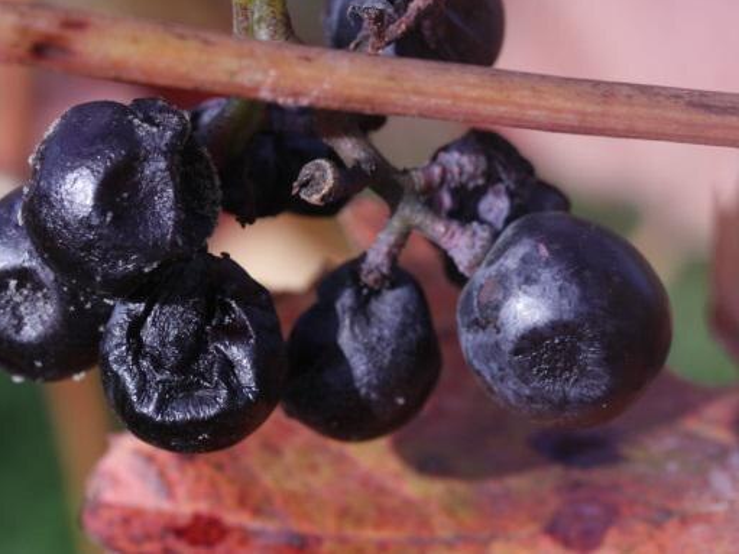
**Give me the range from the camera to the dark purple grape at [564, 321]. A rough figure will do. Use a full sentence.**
The dark purple grape at [564, 321] appears at a camera distance of 12 cm.

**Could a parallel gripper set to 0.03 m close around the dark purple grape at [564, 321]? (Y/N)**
Y

